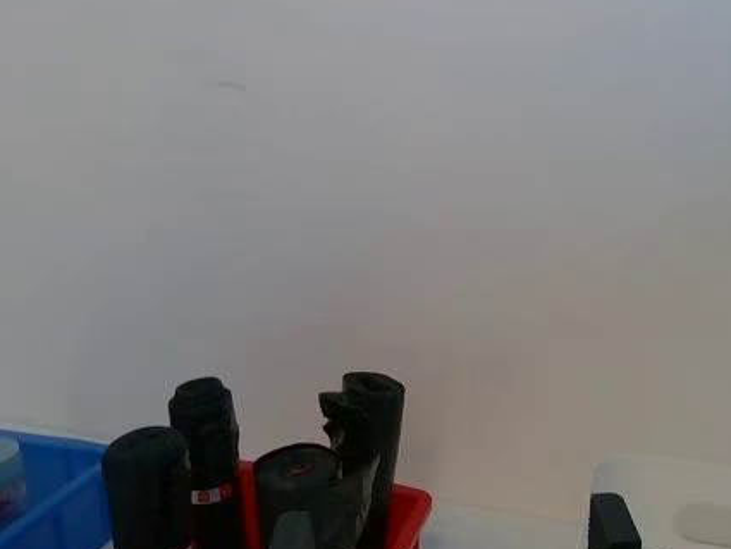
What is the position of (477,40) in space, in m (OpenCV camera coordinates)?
(0.081, -0.169, 0.492)

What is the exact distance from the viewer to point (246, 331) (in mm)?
632

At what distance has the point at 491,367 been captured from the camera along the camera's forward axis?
1.815 ft

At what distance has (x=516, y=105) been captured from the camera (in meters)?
0.493

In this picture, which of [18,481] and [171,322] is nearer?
[18,481]

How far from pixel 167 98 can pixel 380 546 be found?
404mm

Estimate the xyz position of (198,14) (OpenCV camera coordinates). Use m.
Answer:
(-0.132, -0.208, 0.569)

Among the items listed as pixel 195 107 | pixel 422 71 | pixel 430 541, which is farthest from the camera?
pixel 195 107

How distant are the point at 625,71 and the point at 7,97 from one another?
0.542 m

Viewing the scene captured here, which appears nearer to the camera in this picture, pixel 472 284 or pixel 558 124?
pixel 558 124

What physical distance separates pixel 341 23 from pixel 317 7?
0.022m

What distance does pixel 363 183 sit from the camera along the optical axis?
55.3 cm

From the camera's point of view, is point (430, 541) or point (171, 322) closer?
point (430, 541)

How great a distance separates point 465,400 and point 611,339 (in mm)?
135

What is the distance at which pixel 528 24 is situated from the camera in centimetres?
47.6

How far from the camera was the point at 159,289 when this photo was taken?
655 millimetres

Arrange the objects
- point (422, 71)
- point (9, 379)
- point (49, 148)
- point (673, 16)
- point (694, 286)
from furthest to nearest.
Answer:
point (9, 379) > point (49, 148) > point (422, 71) > point (694, 286) > point (673, 16)

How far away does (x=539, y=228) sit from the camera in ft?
1.669

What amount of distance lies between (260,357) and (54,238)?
23.4 cm

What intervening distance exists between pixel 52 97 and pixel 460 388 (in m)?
0.444

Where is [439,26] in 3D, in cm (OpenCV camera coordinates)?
(5.5, -18.0, 50.0)

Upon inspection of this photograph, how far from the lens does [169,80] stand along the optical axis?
594 mm

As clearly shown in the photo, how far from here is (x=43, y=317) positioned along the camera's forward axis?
71.6 centimetres
